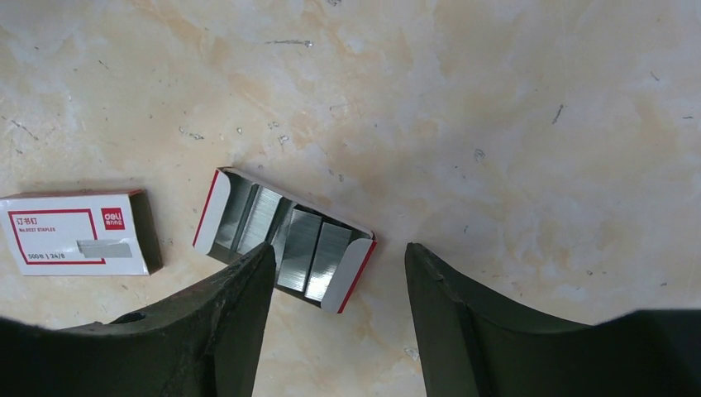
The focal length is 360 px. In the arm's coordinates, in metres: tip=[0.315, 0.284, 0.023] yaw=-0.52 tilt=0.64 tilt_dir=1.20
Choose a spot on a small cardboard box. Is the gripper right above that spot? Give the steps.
Small cardboard box: pixel (81, 233)
Going straight down, the gripper lands at: (341, 250)
Error right in the picture ≈ -0.117 m
Error up in the picture ≈ 0.002 m
Picture right, in the arm's axes = (cos(yaw), sin(yaw)) = (cos(-0.52), sin(-0.52)) = (0.868, -0.497)
Picture up, in the arm's axes = (-sin(yaw), cos(yaw)) = (0.497, 0.868)
Move = error right * picture right + error up * picture up = -0.117 * (0.868, -0.497) + 0.002 * (0.497, 0.868) = (-0.101, 0.060) m
Goal = tip + move = (0.315, 0.284) + (-0.101, 0.060) = (0.214, 0.344) m
Distance to move = sqrt((-0.101)^2 + 0.060^2) = 0.117 m
Lined up (within 0.02 m)? 0.117 >= 0.02, so no
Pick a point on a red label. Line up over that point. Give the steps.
Red label: pixel (112, 218)
Going straight down, the gripper lands at: (341, 250)
Error right in the picture ≈ -0.099 m
Error up in the picture ≈ 0.010 m
Picture right, in the arm's axes = (cos(yaw), sin(yaw)) = (cos(-0.52), sin(-0.52)) = (0.868, -0.497)
Picture up, in the arm's axes = (-sin(yaw), cos(yaw)) = (0.497, 0.868)
Move = error right * picture right + error up * picture up = -0.099 * (0.868, -0.497) + 0.010 * (0.497, 0.868) = (-0.081, 0.058) m
Goal = tip + move = (0.315, 0.284) + (-0.081, 0.058) = (0.234, 0.342) m
Distance to move = sqrt((-0.081)^2 + 0.058^2) = 0.100 m
Lined up before moving (within 0.02 m)? 0.100 >= 0.02, so no
